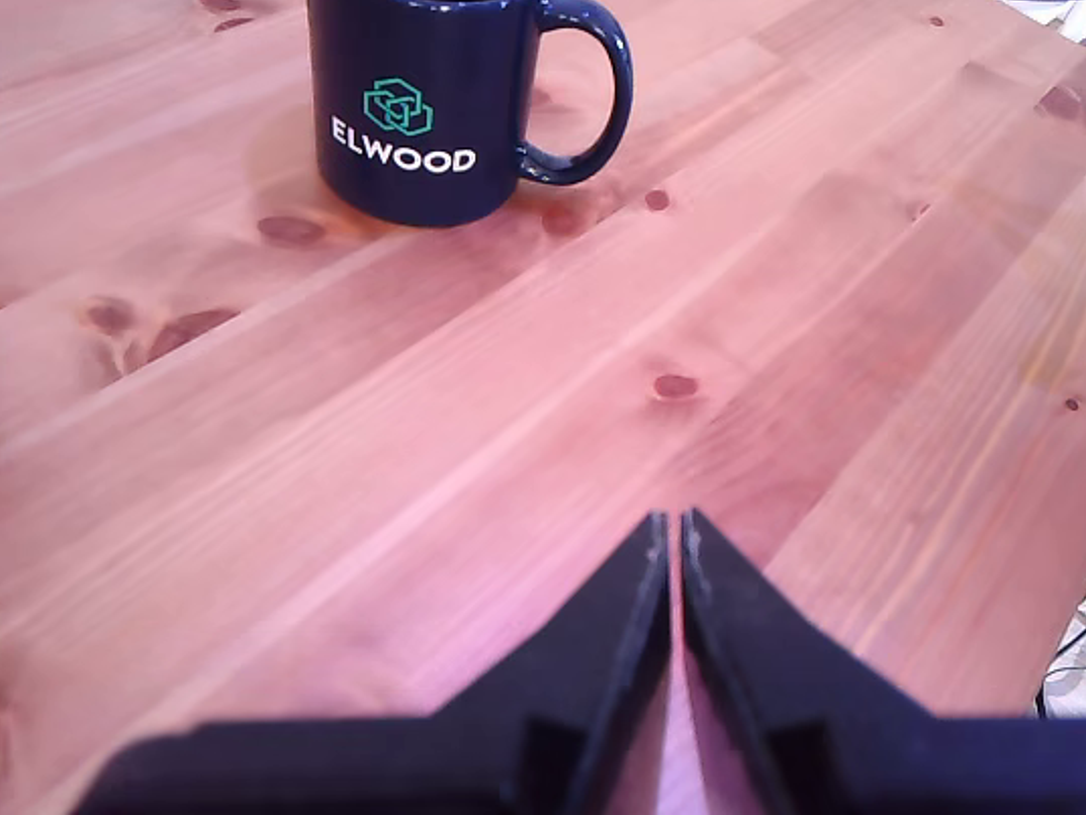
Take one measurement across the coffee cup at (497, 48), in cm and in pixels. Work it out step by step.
Real span ≈ 11.3 cm
Endpoints: (309, 60), (628, 40)
Span in pixels = sqrt((628 - 309)^2 + (60 - 40)^2) = 320 px
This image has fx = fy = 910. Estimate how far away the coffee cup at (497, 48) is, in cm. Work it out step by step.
Depth = focal length * real span / span in pixels = 910 * 11.3 / 320 = 32.1 cm
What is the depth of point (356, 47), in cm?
30.2
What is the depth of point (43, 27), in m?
0.38
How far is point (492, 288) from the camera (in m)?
0.35
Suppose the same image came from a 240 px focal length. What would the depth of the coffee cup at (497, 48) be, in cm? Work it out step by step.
Depth = focal length * real span / span in pixels = 240 * 11.3 / 320 = 8.5 cm
